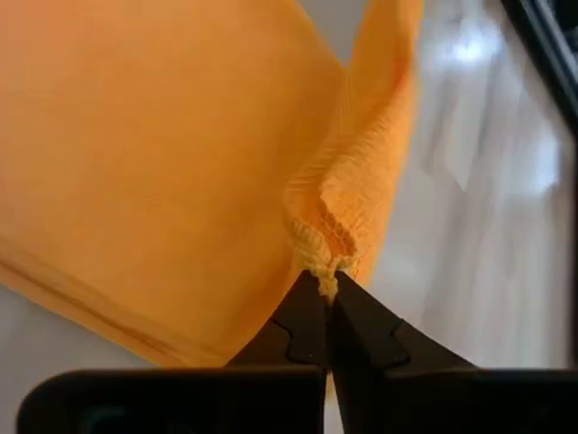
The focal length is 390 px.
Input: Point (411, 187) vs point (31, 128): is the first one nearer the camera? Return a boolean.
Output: False
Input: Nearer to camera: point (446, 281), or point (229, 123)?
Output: point (229, 123)
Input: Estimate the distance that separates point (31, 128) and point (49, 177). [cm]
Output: 1.8
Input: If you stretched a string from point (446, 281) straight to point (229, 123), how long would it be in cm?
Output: 20.1
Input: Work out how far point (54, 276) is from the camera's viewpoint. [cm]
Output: 13.3
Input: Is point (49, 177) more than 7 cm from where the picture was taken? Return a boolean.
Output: True
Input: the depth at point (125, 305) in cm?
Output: 14.6
